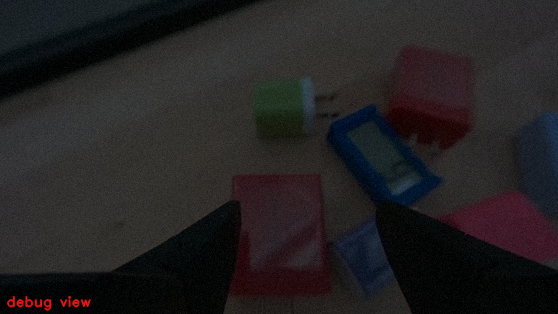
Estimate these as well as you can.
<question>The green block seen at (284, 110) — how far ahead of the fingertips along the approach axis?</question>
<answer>Around 6.3 cm</answer>
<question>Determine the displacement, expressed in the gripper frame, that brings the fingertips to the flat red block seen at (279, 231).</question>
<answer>Left 1.1 cm, down 1.9 cm, forward 1.3 cm</answer>
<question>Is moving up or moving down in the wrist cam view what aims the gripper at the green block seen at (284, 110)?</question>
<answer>Up</answer>
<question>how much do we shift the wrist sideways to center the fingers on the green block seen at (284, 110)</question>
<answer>Left 0.9 cm</answer>
